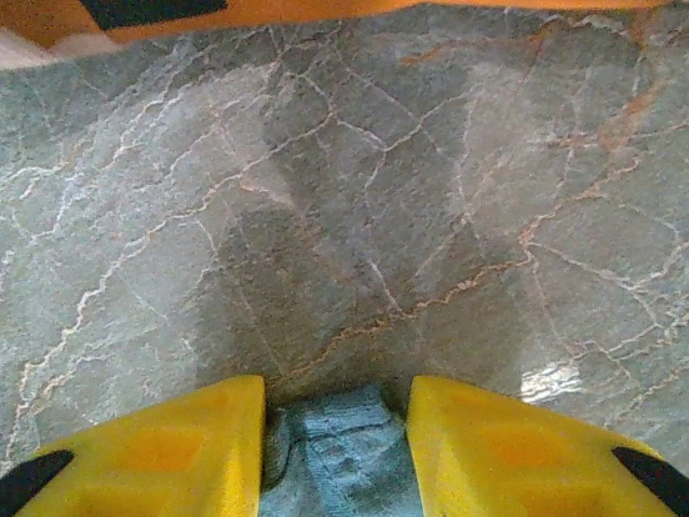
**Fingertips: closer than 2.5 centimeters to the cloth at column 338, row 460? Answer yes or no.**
Yes

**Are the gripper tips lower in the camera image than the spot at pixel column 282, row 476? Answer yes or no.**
No

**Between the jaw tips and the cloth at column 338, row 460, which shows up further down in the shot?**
The cloth at column 338, row 460

